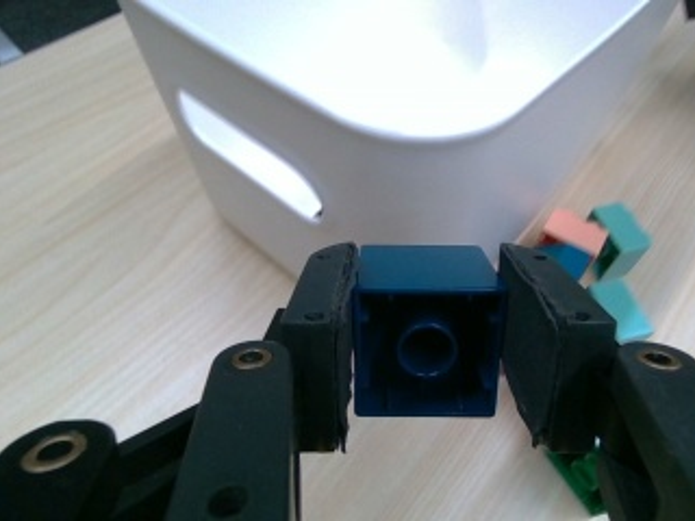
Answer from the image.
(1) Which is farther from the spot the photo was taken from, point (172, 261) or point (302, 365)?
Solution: Point (172, 261)
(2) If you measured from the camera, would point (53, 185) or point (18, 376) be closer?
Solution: Point (18, 376)
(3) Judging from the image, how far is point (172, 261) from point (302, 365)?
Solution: 22.8 centimetres
